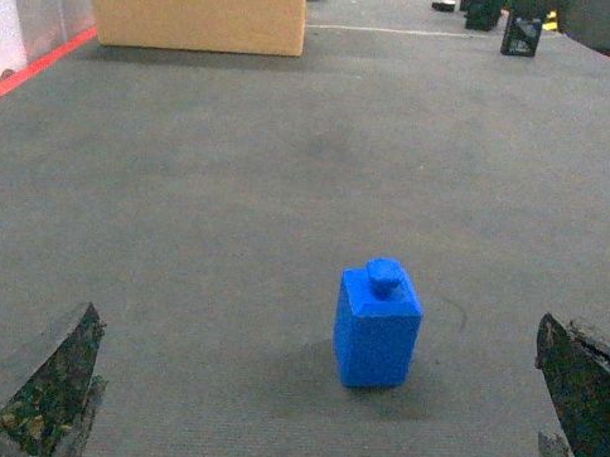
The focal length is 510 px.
foreground pick, pixel (x=516, y=215) vs pixel (x=556, y=174):
pixel (x=516, y=215)
farther one between pixel (x=585, y=147) and pixel (x=354, y=380):
pixel (x=585, y=147)
distance from camera to pixel (x=4, y=100) (inches):
31.4
pixel (x=251, y=210) or pixel (x=136, y=340) farther away:
pixel (x=251, y=210)
